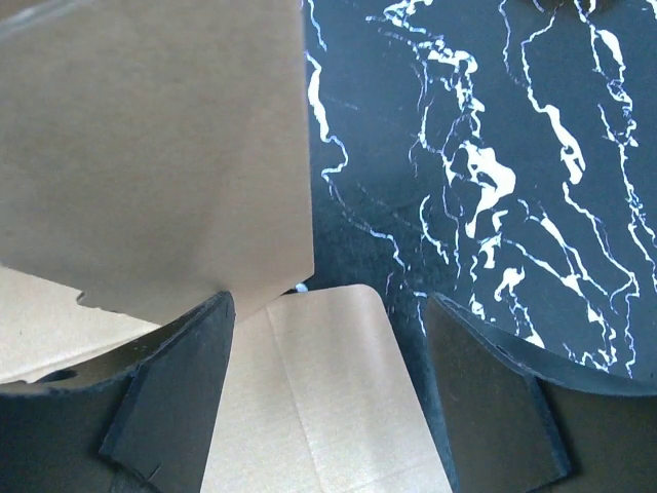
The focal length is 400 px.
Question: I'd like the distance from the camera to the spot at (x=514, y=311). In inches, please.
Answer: 8.5in

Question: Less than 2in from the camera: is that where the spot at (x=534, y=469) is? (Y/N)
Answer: N

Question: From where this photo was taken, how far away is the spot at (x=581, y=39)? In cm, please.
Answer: 26.0cm

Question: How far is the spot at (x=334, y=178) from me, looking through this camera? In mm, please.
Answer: 229mm

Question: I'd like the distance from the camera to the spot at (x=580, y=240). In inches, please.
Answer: 8.9in

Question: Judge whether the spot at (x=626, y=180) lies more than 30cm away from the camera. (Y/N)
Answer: N

